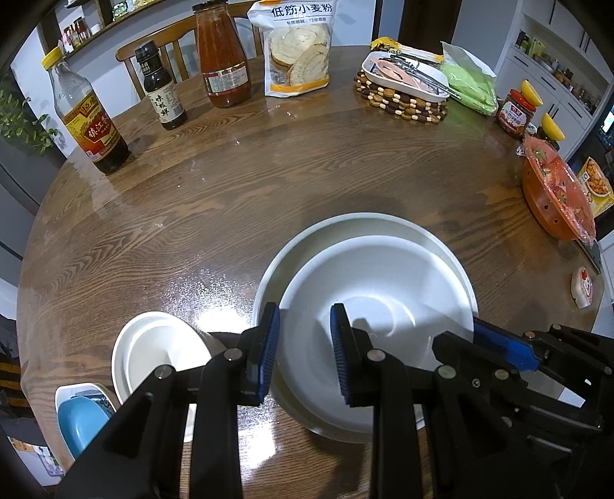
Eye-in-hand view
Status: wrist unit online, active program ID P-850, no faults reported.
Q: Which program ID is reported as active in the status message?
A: The active program ID is P-850.
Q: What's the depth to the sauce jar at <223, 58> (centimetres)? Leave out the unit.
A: 22.4
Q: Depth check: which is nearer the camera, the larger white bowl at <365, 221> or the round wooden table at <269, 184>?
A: larger white bowl
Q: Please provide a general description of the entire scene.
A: A round, brown wood-grain surface holds several white bowls or dishes in the foreground, with black gripper fingers positioned over them. Bottles of sauce, a bag of flour, a tray on a beaded trivet, a jar and an orange basket are arranged around the far edge. Chairs and kitchen cabinets are visible in the background.
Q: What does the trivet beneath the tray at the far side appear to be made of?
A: The trivet appears to be made of wooden beads in light and dark brown.
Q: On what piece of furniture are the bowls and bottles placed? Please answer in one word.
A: Table
